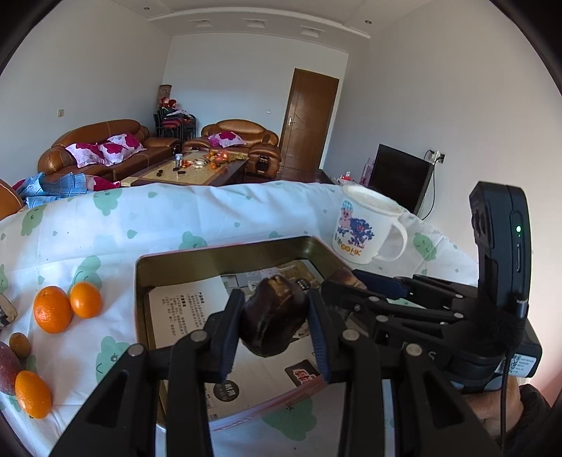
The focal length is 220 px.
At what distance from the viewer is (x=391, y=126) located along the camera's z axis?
1851mm

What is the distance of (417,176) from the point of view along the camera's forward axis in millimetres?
1216

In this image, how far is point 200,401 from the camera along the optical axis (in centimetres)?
4.5

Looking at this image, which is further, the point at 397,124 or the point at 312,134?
the point at 312,134

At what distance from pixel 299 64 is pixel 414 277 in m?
4.572

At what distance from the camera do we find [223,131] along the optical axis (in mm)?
3310

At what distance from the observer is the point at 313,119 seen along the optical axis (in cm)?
377.4

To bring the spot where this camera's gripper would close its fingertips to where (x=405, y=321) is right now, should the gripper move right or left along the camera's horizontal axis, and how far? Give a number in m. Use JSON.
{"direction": "right", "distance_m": 0.072}

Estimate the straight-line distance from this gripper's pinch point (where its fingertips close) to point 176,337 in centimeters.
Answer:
10.1

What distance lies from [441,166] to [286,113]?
3.368 m

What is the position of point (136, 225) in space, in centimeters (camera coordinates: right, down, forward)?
(-17.4, -1.9, 23.1)

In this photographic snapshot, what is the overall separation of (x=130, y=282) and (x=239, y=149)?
10.509 ft

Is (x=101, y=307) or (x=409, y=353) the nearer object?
(x=409, y=353)

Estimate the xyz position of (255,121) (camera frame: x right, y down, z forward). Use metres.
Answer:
(-0.371, -2.311, 3.704)

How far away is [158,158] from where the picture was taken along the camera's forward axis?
94.74 inches

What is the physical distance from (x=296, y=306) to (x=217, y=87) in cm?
452.0

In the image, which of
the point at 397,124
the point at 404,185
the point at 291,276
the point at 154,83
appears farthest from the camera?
the point at 154,83

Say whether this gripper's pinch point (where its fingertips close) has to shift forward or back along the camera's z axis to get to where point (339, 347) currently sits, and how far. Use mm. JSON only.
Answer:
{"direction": "back", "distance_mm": 59}

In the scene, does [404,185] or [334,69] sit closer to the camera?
[404,185]

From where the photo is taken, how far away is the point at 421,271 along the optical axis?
303mm

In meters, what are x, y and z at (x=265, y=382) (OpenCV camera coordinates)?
(-0.007, 0.110, 0.141)

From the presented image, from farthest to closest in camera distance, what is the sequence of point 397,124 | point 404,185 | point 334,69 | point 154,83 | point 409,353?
point 334,69
point 154,83
point 397,124
point 404,185
point 409,353

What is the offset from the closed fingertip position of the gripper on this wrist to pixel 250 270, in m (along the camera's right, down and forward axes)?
(-0.028, 0.001, 0.119)

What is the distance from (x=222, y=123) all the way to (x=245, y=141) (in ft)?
2.061

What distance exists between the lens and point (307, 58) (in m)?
3.058

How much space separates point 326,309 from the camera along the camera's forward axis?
0.301 ft

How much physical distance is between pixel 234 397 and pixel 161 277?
5.21 inches
